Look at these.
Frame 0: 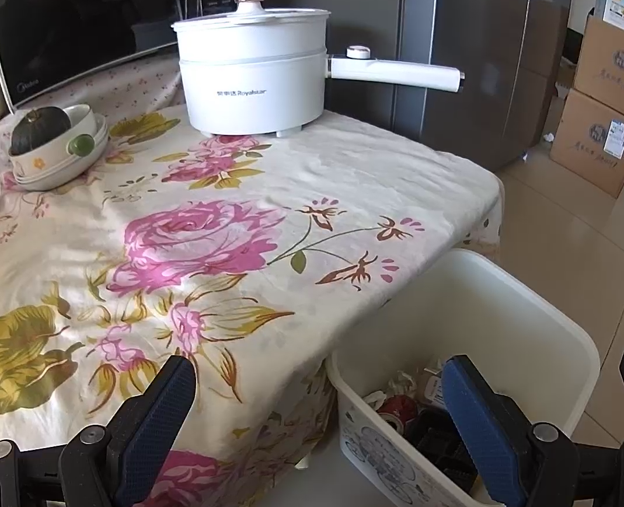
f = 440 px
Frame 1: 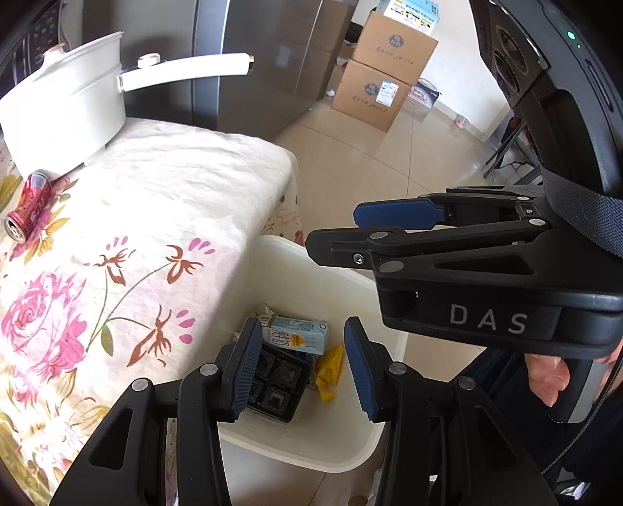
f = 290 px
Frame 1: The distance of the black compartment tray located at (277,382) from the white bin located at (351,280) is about 23 cm.
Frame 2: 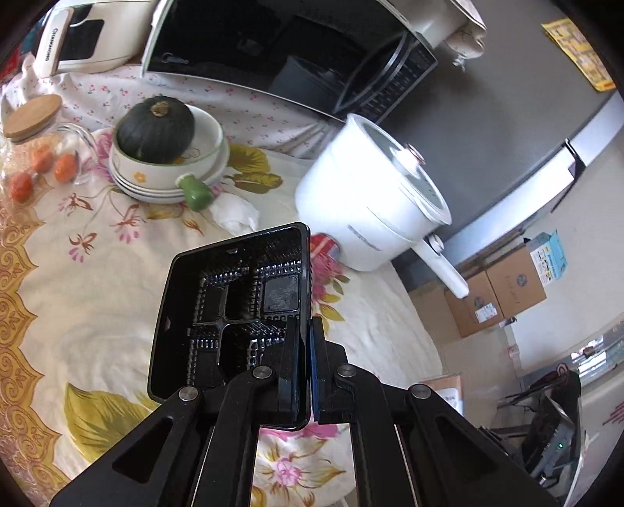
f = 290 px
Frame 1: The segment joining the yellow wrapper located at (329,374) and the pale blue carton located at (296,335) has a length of 9 cm.
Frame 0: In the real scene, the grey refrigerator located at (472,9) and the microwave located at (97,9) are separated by 64 cm, point to point.
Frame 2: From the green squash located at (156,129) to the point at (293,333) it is 26 cm.
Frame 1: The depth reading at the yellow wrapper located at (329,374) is 38 cm.
